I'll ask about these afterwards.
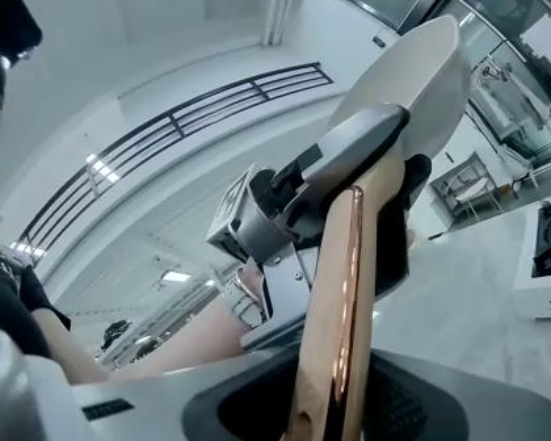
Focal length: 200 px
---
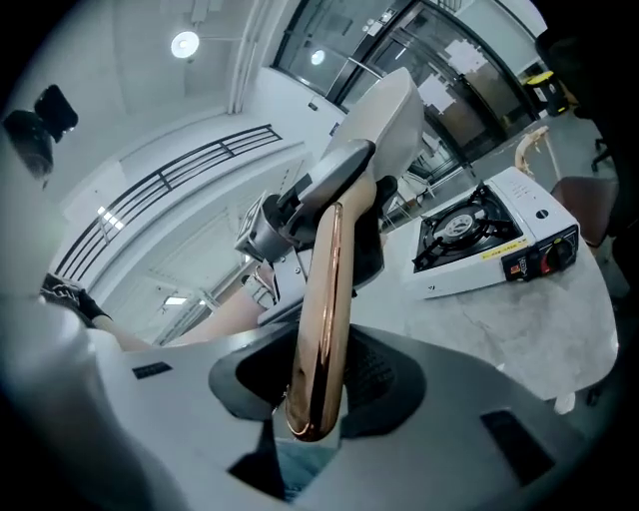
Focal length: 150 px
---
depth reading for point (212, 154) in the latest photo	2.06 meters.
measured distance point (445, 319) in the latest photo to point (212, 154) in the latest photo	3.36 meters.
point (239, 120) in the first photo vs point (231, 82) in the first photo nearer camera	Point (239, 120) in the first photo.
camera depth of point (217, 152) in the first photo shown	2.13 meters.
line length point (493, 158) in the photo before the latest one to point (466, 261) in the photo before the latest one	2.40 meters.
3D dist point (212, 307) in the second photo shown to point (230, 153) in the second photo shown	2.57 meters.
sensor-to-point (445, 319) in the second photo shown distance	0.21 meters.
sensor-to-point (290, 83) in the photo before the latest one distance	2.87 meters.
